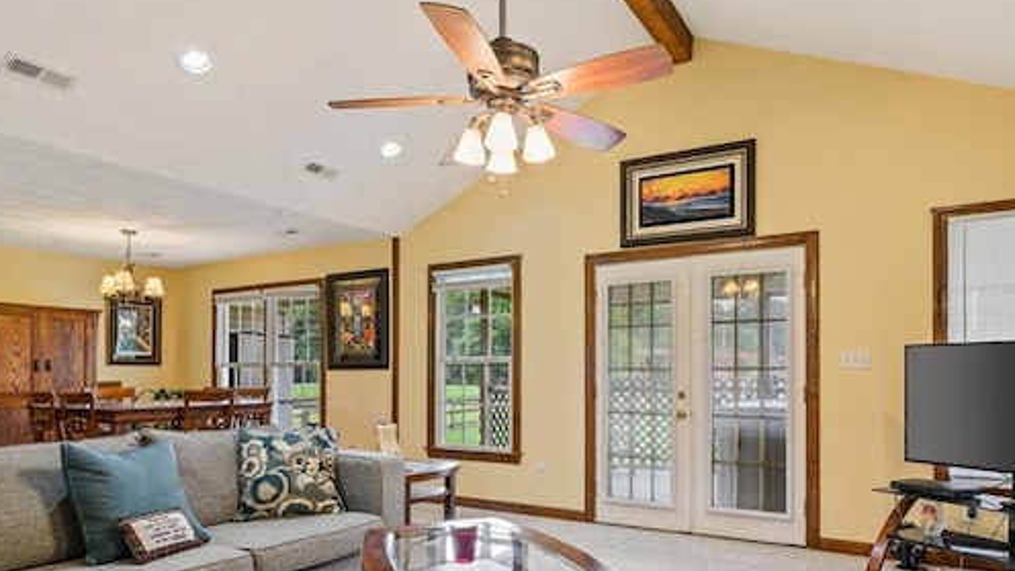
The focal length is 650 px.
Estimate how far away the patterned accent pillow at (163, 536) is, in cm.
253.3
